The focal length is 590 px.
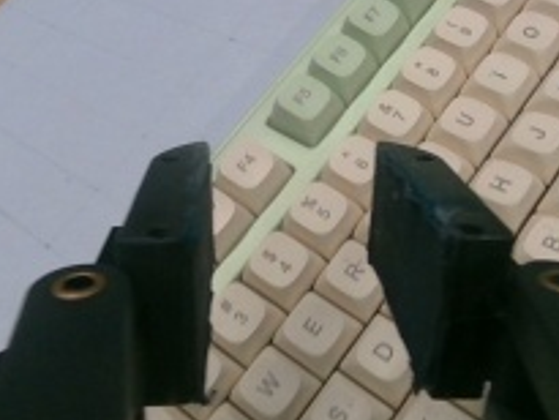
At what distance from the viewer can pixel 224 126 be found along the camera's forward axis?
241 millimetres

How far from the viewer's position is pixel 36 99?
280 millimetres

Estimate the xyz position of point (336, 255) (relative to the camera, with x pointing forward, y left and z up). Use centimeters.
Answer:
(16.4, -1.6, -1.3)

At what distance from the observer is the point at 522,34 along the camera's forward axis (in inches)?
7.32

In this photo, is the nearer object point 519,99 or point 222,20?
point 519,99

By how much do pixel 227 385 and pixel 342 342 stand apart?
0.105ft

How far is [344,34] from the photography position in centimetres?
19.7

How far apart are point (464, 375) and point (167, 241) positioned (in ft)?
0.154

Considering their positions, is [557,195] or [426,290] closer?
[426,290]

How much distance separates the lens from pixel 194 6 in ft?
0.938

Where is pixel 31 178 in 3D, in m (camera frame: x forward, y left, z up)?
(0.254, 0.108, 0.014)

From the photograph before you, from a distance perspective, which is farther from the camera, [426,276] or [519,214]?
[519,214]

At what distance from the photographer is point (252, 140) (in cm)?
18.2

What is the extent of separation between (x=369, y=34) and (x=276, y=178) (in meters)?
0.058

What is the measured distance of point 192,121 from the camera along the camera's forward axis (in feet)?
0.809

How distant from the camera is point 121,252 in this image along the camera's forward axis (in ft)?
0.254
